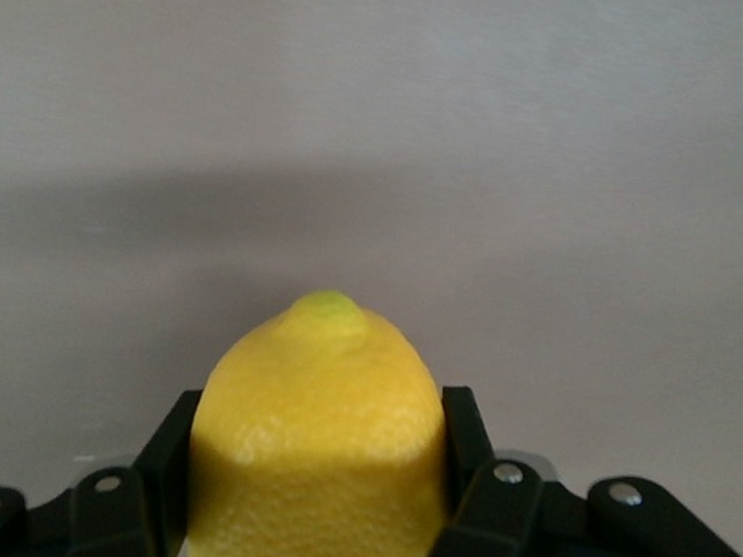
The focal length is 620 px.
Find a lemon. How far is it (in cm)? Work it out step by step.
Location: (318, 436)
Edge pixels: (192, 431), (443, 431)
Size in the image = 443 - 192 = 251 px
True size: about 5.5 cm
Distance = focal length * true size / size in the image = 620 * 5.5 / 251 = 13.6 cm
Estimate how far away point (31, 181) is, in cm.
24.0
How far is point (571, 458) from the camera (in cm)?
25.0
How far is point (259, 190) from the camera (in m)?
0.239
